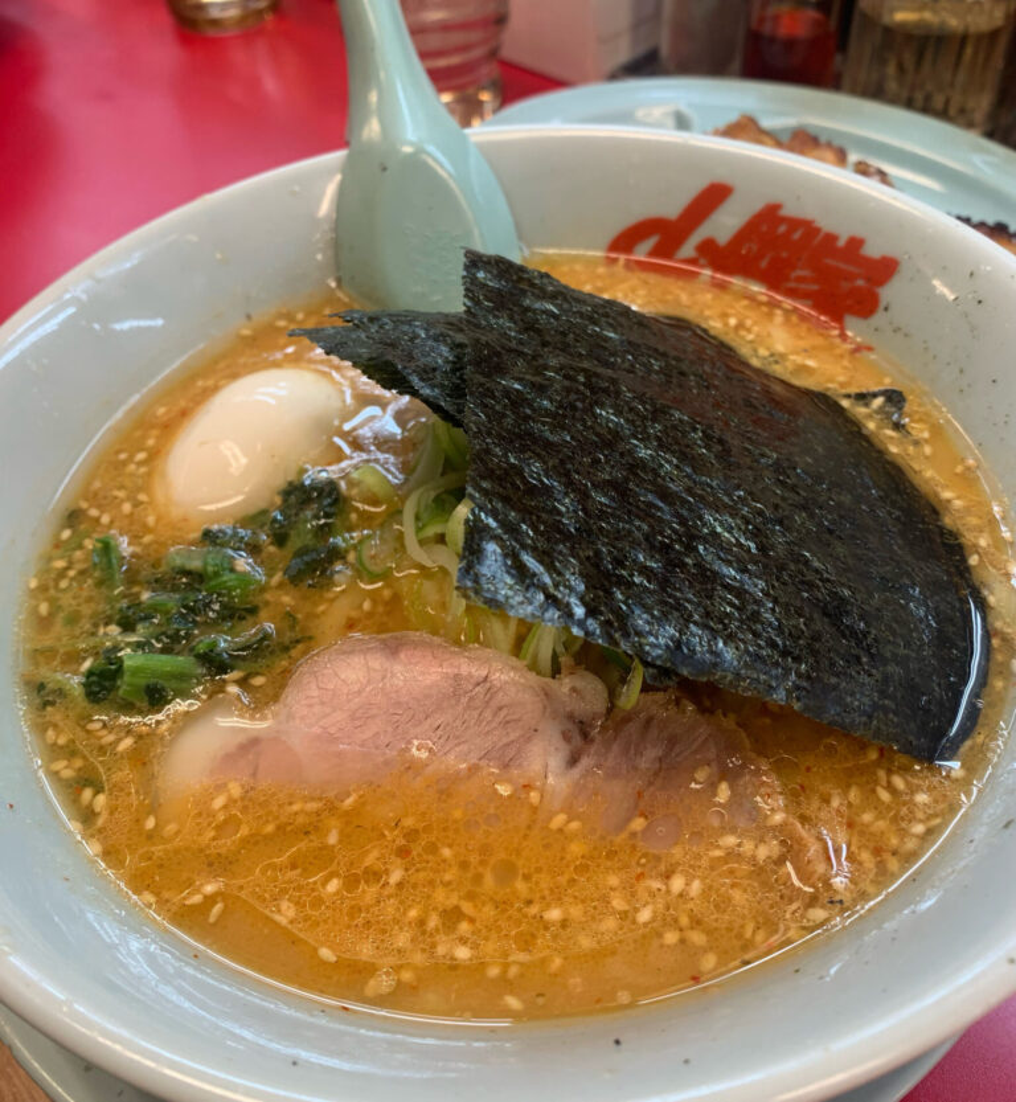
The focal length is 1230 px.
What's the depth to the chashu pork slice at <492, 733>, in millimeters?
201
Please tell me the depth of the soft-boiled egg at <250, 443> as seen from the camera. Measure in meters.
0.236
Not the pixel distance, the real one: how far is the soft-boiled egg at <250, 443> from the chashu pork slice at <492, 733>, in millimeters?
77
